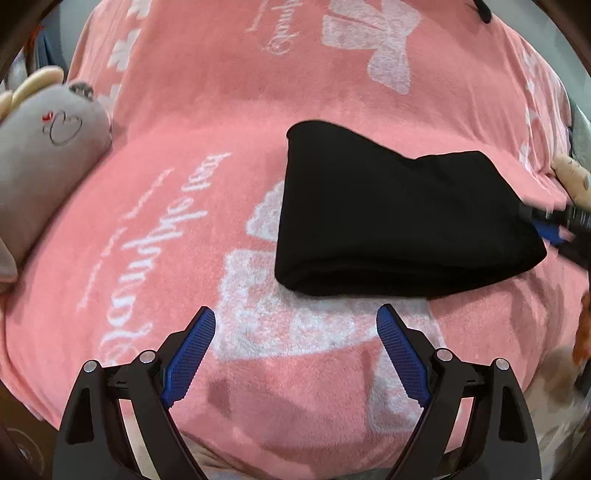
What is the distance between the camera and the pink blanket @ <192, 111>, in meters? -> Roughly 0.369 meters
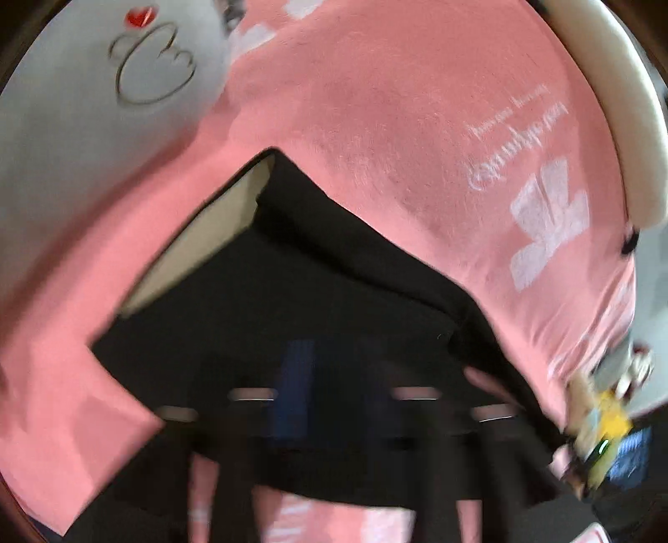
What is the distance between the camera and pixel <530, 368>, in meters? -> Roughly 0.417 meters
